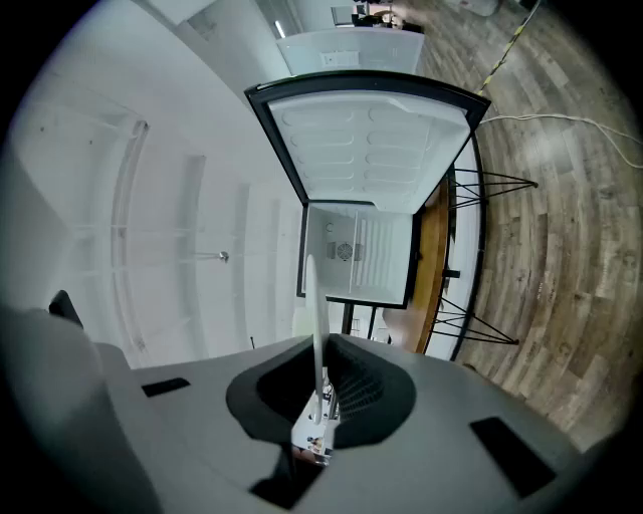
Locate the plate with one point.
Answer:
[313,292]

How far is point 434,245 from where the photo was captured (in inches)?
19.77

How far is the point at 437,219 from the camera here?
481 millimetres

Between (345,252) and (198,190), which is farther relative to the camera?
(198,190)

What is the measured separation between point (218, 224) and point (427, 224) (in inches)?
146.32

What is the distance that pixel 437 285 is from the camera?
1.597ft

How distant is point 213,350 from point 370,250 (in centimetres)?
413.3

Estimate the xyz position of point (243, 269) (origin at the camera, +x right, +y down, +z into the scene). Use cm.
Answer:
(-218.4, 26.7, 385.4)

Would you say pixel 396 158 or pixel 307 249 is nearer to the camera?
pixel 396 158

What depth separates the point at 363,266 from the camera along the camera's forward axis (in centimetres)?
87.8

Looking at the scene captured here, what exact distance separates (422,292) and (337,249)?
1.636 ft

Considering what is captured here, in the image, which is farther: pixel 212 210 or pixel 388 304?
pixel 212 210

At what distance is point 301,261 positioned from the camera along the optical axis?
0.72 m

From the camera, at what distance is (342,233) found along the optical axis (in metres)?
0.87

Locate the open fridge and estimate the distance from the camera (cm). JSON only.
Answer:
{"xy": [357, 256], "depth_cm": 87.4}

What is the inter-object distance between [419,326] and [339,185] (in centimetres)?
65.0

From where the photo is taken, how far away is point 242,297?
3856 mm

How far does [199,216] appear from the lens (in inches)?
96.08

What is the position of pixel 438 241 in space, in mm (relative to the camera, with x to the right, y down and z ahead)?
(420, -67, 477)
